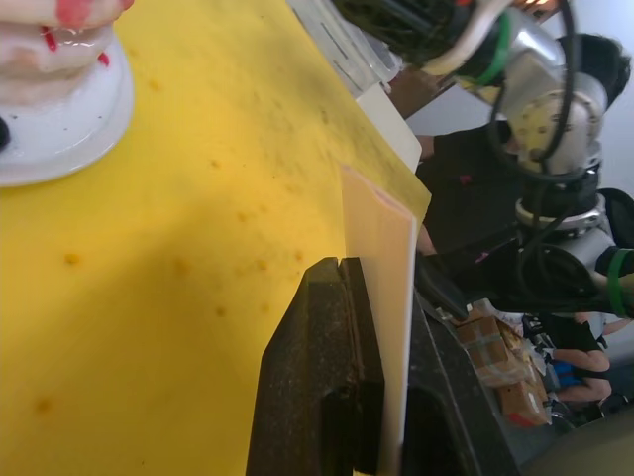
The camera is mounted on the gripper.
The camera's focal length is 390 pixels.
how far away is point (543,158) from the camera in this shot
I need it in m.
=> Its depth is about 0.29 m.
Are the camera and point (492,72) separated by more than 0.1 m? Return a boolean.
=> true
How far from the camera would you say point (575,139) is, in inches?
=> It's about 11 in away.
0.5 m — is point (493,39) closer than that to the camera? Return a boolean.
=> true
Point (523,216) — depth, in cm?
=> Its depth is about 35 cm.
